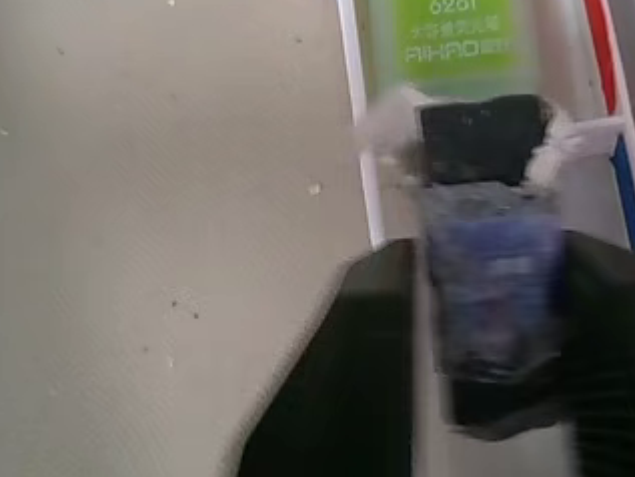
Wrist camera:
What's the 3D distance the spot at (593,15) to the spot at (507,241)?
approx. 51 millimeters

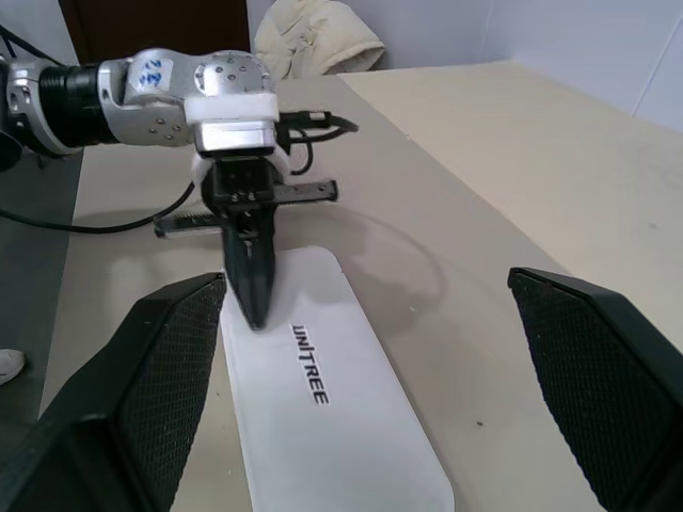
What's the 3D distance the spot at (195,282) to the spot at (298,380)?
approx. 174 millimeters

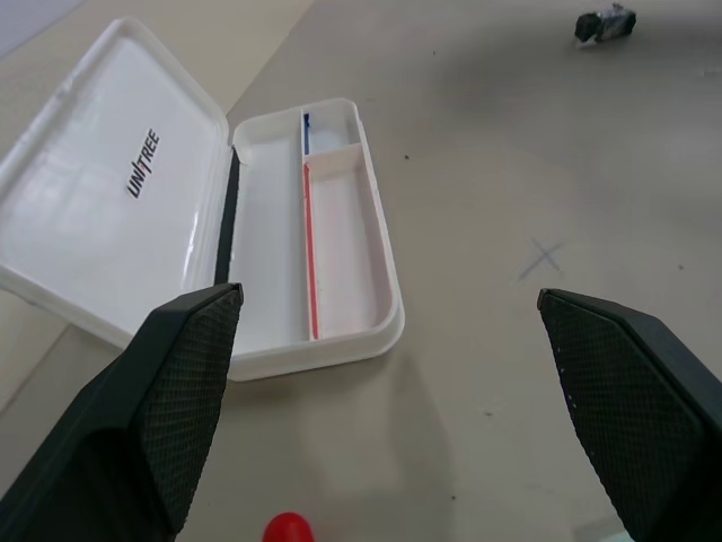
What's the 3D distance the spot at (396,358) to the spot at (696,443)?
approx. 138 millimeters

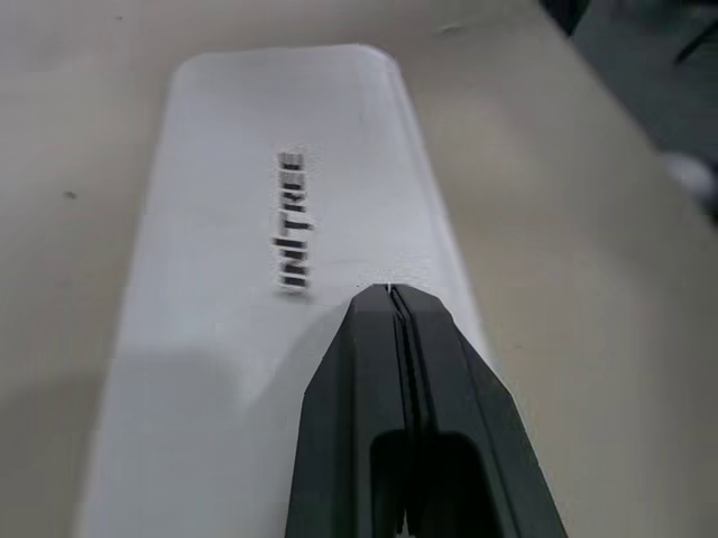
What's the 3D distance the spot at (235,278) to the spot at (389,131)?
approx. 66 millimeters

